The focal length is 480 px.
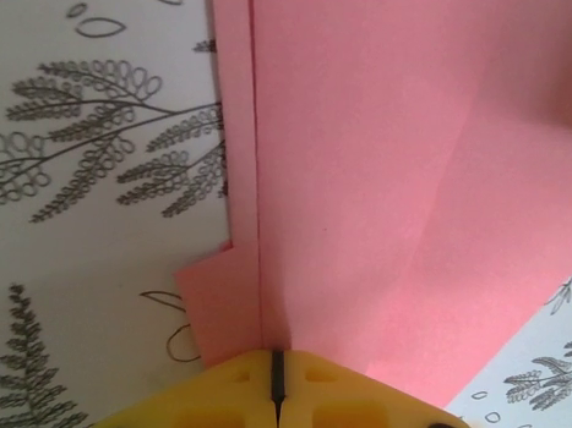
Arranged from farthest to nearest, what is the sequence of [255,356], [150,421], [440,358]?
[440,358] > [255,356] > [150,421]

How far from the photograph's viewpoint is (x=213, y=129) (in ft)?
0.244

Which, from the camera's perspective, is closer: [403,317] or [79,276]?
[79,276]

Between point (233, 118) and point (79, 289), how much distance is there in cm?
3.6

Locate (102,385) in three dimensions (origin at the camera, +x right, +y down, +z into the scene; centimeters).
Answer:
(-3.2, 3.0, 8.1)

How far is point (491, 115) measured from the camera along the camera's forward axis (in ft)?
0.305

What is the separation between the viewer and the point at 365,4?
7.5 centimetres

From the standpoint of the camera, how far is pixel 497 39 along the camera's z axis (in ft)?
0.285

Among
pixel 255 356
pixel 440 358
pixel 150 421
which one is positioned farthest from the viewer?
pixel 440 358

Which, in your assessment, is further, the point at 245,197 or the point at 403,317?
the point at 403,317

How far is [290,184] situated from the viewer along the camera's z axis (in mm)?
81

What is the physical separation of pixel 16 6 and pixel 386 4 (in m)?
0.054

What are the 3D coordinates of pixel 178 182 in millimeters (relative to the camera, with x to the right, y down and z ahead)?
(-17, -5, 75)

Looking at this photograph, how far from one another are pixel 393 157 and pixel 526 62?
0.032 meters

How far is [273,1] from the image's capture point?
2.74 inches

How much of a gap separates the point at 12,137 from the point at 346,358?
7.4 cm

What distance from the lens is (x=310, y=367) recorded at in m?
0.083

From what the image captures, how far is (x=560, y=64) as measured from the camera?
3.66 inches

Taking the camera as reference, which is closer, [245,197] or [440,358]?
[245,197]

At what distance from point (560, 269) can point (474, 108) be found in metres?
0.054

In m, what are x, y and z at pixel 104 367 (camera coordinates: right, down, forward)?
(-0.031, 0.026, 0.080)

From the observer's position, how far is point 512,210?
0.341ft

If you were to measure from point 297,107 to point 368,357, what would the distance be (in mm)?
57
